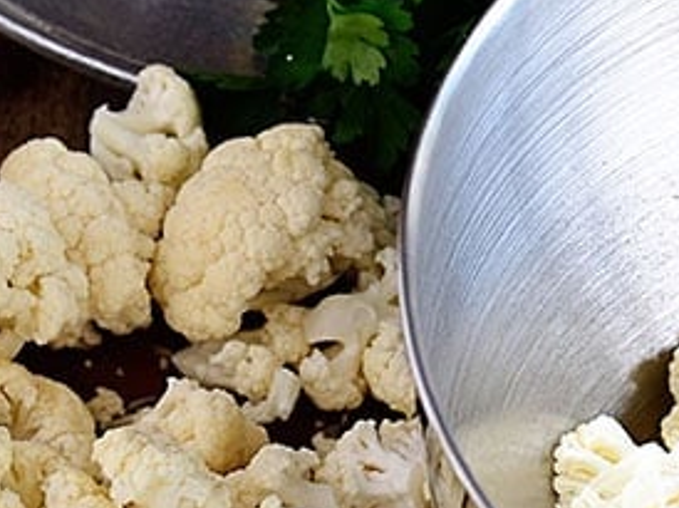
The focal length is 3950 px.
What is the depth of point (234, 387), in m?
0.88
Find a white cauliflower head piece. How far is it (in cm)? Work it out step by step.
Pixel: (261, 229)
Opposite edges: (154, 298), (353, 174)
Apparent size = √((353 - 154)² + (298 - 174)²) = 234 px
True size ≈ 5.2 cm
Distance = focal length × true size / apparent size = 3950 × 5.2 / 234 = 87.8 cm
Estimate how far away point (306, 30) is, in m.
0.87
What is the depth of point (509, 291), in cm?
82.8
